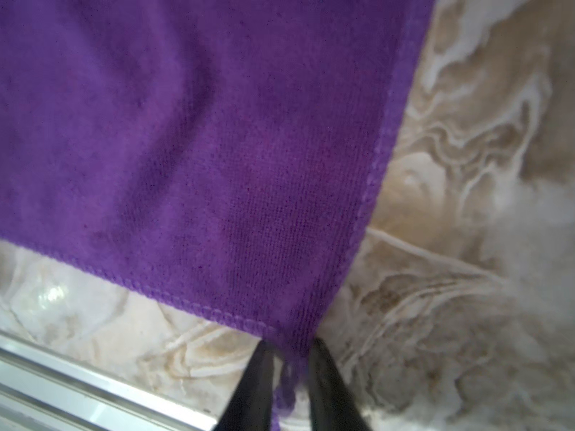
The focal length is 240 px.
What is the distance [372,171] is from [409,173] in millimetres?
11

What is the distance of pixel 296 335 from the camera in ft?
0.295

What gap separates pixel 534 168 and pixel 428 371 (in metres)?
0.071

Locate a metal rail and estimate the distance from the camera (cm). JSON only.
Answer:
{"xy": [64, 372], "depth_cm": 13.7}

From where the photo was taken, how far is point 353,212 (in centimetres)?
7.6

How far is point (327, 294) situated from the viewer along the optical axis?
85mm

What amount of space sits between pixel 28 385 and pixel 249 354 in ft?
0.495

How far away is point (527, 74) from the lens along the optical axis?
60mm

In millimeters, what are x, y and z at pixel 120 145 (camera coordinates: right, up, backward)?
(-57, 23, -84)

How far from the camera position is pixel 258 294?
0.091 meters

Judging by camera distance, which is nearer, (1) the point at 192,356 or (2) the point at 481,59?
(2) the point at 481,59

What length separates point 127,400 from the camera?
0.132 metres

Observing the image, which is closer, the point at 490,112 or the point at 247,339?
the point at 490,112

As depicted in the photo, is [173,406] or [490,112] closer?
[490,112]

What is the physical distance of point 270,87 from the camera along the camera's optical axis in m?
0.072

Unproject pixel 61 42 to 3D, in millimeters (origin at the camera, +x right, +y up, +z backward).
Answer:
(-75, 54, -81)

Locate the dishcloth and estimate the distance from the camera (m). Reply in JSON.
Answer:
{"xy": [213, 149], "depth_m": 0.079}

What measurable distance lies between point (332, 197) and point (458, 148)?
1.47 inches

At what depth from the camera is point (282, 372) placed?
9.8 centimetres
